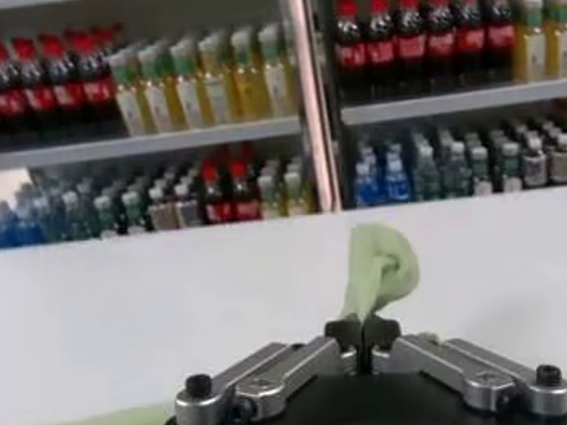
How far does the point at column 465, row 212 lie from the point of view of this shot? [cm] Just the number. 48
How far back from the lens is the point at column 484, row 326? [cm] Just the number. 32
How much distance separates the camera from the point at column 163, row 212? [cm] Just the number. 144
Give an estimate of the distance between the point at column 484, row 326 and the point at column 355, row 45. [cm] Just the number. 103
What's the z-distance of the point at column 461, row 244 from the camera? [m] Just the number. 0.42
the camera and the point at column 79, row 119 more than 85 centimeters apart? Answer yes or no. yes
